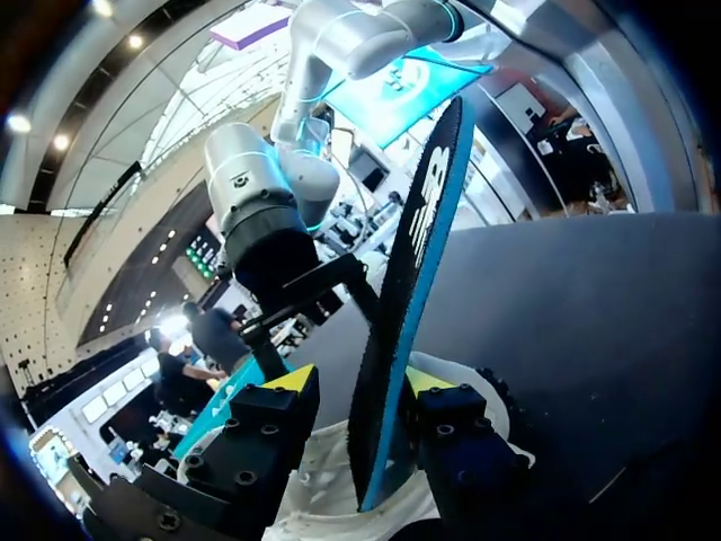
1. the point at (201, 277) vs the point at (443, 259), which is further away
My answer is the point at (201, 277).
2. what depth is the point at (214, 402) at
Report lengths in m. A rough figure will do.
0.6 meters.
3. In terms of distance to the camera, which is greater: the point at (180, 264) or the point at (184, 170)?
The point at (180, 264) is the farther one.
4. Estimate how far from the lens the point at (187, 232) is. Report lengths in m. A rough figure will do.
The depth is 5.1 meters.
5. What is the depth value of the point at (409, 96), in m? A rough figure will do.
Its depth is about 1.1 meters.
6. Let me check the distance from the point at (201, 277) to the point at (180, 264). Report lengths in m. A rough figure will do.
Looks like 0.8 meters.
